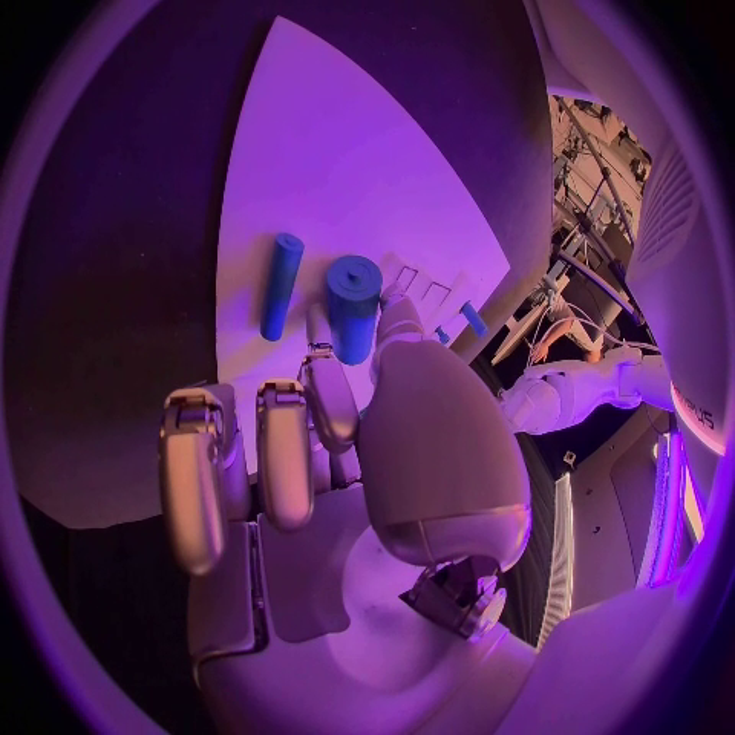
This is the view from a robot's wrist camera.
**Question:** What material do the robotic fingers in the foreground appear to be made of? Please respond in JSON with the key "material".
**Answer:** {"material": "hard plastic or metal"}

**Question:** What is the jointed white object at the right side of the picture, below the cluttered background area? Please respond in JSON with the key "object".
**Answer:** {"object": "robotic arm"}

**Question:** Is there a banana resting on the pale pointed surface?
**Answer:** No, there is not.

**Question:** In this picture, how far from the camera is the thick blue cylinder at (354, 307)? [cm] Round it.
**Answer:** 12

